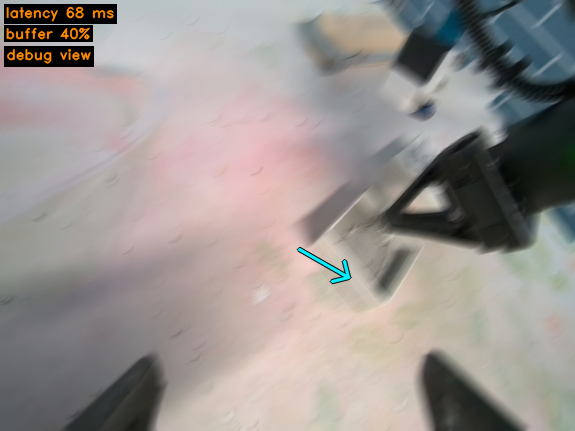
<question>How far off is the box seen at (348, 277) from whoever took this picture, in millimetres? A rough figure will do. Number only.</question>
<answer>235</answer>
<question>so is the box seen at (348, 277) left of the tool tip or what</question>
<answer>No</answer>
